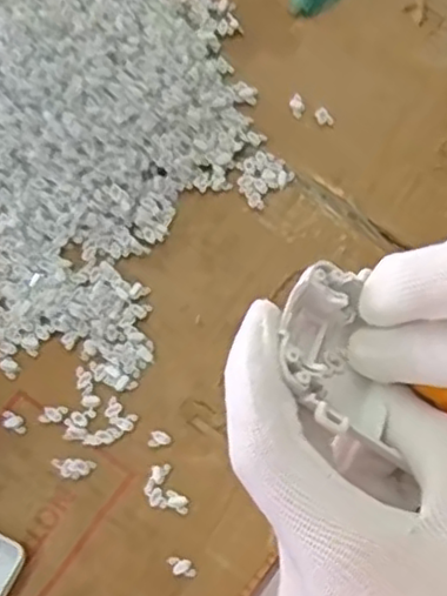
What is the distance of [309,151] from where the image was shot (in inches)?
17.16

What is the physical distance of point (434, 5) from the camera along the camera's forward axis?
46.6cm

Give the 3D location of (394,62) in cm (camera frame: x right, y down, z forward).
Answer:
(10.0, -13.5, 45.2)

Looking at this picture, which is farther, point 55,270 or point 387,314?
point 55,270

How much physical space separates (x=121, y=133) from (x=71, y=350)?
118 millimetres

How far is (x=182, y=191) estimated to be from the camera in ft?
1.414

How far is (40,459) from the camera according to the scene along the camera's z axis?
0.386 m

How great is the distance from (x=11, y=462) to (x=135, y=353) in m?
0.083

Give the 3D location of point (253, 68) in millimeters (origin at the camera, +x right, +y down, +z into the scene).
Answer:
(19, -130, 457)

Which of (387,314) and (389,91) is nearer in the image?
(387,314)

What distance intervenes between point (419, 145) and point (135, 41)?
0.548ft

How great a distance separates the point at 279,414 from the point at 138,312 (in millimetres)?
216

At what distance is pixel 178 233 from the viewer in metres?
0.424

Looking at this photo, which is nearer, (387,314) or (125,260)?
(387,314)

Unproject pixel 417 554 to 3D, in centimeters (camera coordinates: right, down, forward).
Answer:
(5.2, 6.9, 19.3)

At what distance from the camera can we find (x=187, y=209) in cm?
42.8

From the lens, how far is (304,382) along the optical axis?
212 millimetres

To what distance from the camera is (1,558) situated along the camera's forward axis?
0.361 meters

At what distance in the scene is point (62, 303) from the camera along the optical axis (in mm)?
409

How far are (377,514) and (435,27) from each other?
13.76 inches

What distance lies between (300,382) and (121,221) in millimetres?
234
